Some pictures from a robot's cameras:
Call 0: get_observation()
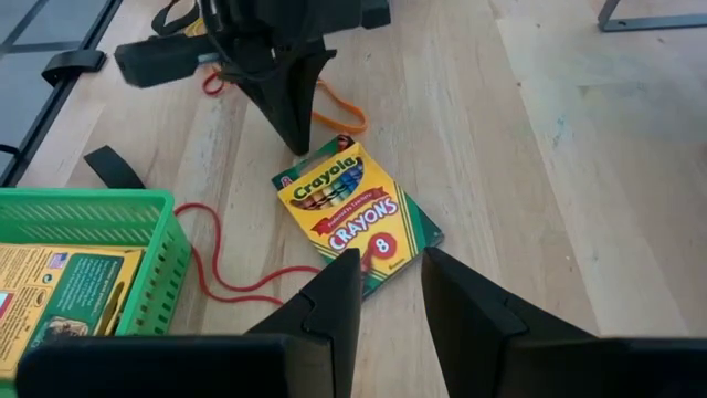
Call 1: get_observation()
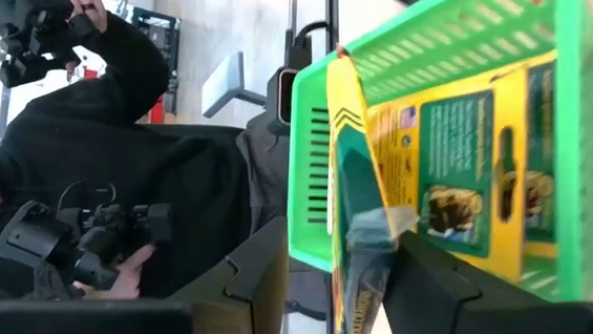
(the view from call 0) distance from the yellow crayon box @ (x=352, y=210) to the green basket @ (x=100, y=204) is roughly 153 millimeters
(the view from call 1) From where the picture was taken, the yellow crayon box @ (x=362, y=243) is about 76 millimeters away.
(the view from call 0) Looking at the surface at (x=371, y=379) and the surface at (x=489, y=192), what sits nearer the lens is the surface at (x=371, y=379).
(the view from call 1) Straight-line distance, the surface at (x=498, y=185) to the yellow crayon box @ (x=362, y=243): 69 millimeters.
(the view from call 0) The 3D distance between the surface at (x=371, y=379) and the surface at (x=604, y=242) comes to 168 millimeters.
